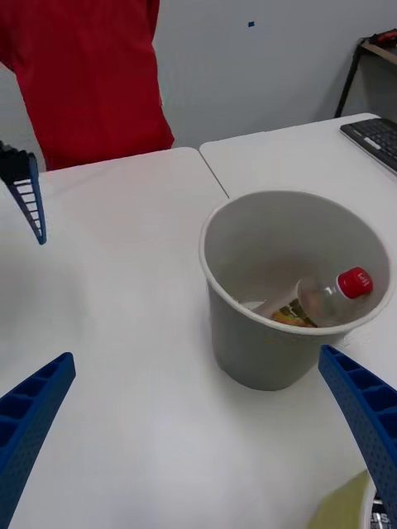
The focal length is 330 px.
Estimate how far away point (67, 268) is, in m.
0.613
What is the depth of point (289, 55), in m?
1.691
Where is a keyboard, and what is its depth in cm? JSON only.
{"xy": [375, 136], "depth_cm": 91.8}
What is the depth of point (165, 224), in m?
0.697
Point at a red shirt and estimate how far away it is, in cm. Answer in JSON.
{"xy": [92, 75], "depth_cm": 76.6}
